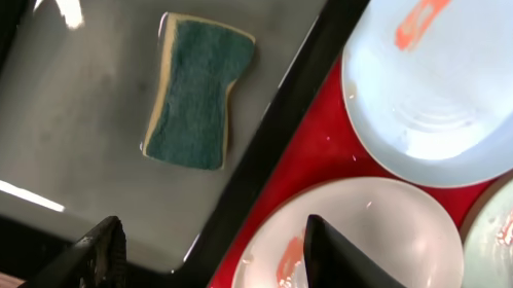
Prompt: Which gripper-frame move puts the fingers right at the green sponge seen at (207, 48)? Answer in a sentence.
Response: From the current fingertip position, the green sponge is reached by moving 0.4 cm left, 2.2 cm up and 12.0 cm forward.

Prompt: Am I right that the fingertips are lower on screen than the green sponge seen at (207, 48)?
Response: Yes.

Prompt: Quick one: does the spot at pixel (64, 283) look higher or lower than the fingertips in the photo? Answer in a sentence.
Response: In the photo, the spot at pixel (64, 283) appears lower than the fingertips.

